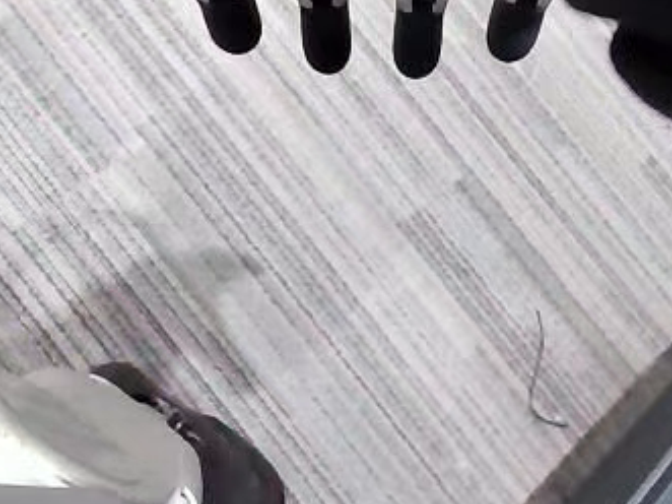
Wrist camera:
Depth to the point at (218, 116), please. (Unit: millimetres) 590 mm
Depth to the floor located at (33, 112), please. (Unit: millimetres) 562 mm
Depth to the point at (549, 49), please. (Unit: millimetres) 673 mm
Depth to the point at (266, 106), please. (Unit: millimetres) 600 mm
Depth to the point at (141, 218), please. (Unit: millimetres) 563 mm
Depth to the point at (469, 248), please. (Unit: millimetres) 612 mm
